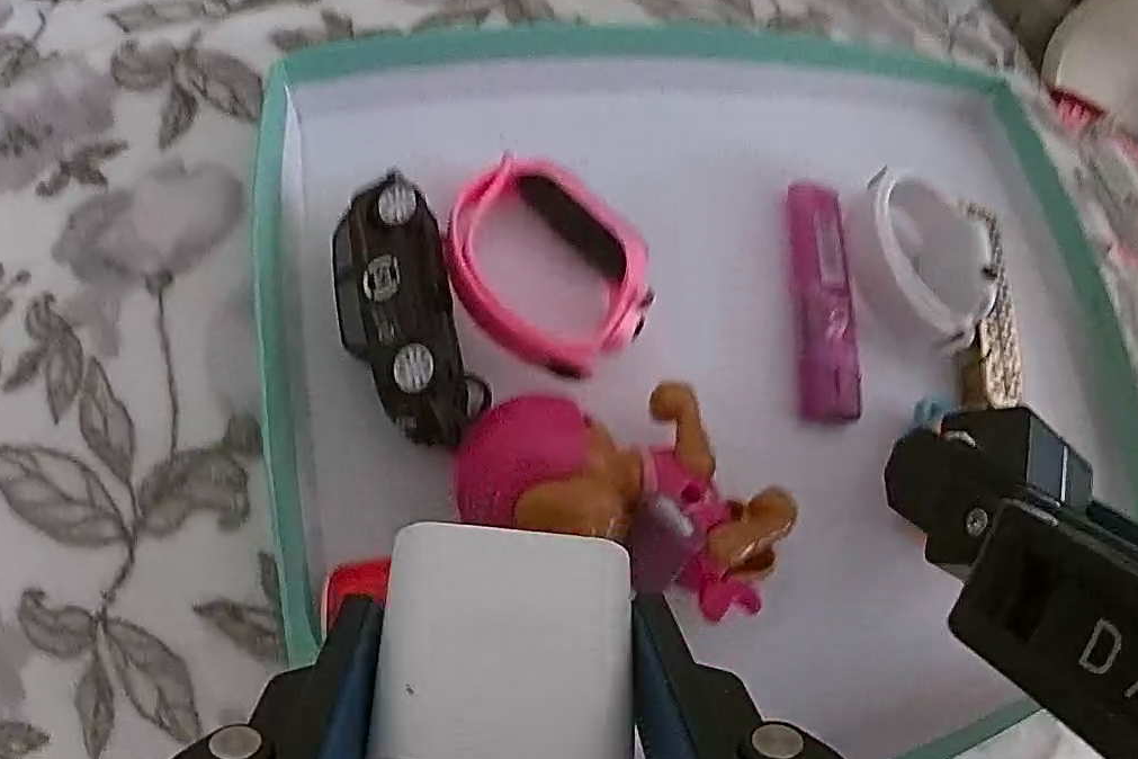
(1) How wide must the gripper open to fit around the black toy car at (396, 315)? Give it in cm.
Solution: 2.9
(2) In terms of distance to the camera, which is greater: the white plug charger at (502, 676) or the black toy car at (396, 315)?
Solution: black toy car
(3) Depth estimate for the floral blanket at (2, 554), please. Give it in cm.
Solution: 17.0
